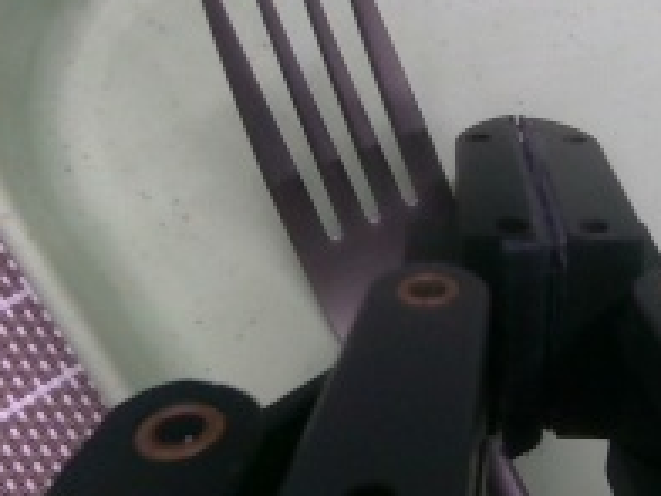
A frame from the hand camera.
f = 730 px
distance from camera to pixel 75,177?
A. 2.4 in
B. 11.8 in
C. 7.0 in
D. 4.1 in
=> D.
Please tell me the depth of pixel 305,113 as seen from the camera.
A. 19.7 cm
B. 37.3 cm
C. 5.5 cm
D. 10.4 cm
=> D.
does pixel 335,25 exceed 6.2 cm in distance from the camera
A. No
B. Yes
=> B.
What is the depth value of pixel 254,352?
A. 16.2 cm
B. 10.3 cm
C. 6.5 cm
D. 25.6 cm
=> B.
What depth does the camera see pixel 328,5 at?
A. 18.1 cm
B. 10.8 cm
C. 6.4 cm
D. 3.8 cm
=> B.
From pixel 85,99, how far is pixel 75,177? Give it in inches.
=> 0.4 in.
